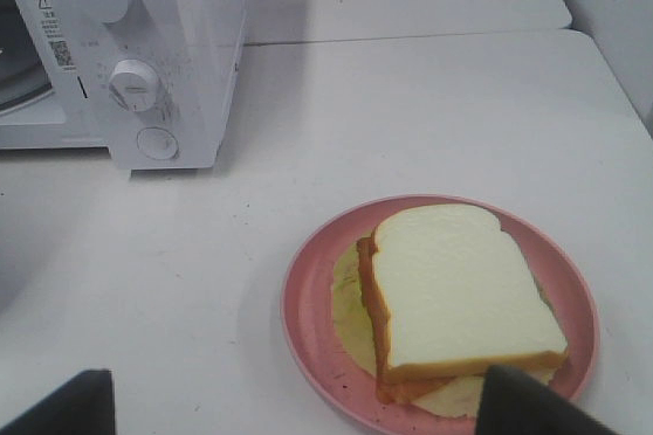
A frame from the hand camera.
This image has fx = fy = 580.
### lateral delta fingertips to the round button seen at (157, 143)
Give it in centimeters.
11.2 centimeters to the left

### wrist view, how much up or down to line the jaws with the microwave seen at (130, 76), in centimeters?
4.2 centimeters up

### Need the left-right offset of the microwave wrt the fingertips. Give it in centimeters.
11.8 centimeters to the left

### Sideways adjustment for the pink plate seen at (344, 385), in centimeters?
3.7 centimeters to the right

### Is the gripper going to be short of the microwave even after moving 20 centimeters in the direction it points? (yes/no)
yes

